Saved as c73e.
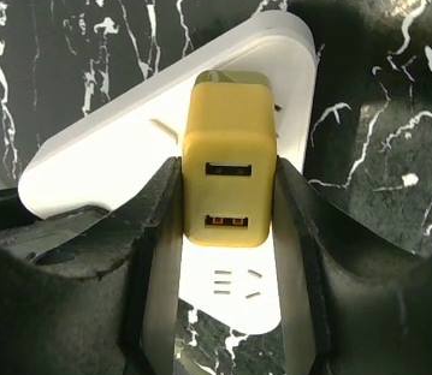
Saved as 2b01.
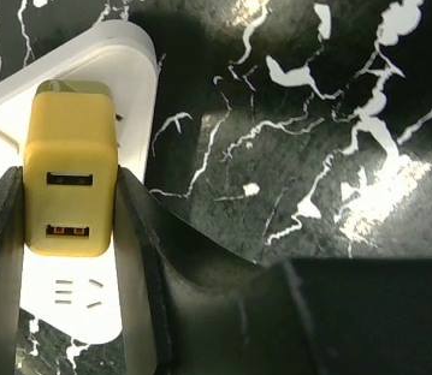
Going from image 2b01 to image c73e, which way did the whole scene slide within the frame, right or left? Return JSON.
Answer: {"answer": "right"}
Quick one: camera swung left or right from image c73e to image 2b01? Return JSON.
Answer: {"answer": "right"}
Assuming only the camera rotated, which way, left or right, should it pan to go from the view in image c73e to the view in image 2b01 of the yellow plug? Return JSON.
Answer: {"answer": "right"}
